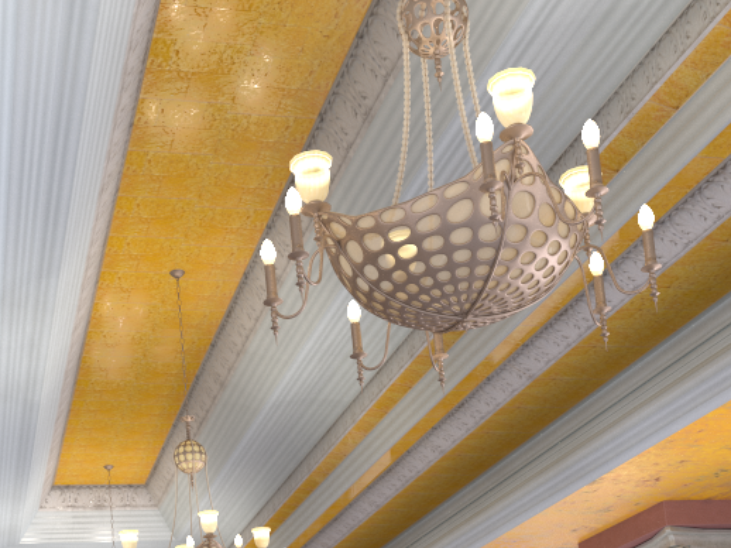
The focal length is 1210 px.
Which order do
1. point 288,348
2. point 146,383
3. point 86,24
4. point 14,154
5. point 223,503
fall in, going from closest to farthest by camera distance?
point 86,24
point 14,154
point 288,348
point 146,383
point 223,503

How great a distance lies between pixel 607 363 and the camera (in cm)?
667

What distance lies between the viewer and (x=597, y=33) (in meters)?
5.17

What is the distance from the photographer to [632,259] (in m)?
5.70

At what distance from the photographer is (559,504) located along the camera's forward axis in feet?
23.3

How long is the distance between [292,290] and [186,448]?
112 cm

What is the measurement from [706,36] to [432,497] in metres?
4.75

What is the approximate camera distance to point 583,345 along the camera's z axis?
6389 millimetres

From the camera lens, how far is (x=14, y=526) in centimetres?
1081

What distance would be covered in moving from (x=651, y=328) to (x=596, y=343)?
274 millimetres

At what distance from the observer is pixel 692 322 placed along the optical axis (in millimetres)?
6277

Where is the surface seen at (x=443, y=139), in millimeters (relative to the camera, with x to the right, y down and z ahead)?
(333, -551, 5800)

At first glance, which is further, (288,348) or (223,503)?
(223,503)

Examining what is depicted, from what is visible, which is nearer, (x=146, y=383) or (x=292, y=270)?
(x=292, y=270)

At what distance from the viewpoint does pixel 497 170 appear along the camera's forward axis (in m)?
3.26

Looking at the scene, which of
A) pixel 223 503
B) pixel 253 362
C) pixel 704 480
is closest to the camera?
pixel 704 480

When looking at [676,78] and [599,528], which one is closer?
[676,78]

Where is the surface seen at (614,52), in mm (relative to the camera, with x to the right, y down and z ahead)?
(931, -780, 5175)

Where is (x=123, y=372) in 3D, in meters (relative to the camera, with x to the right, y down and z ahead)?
(-1.78, 0.68, 9.08)

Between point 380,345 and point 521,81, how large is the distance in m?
4.35

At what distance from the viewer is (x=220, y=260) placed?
7.67m

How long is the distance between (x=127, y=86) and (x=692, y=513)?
3990 millimetres

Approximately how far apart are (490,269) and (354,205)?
3254 millimetres
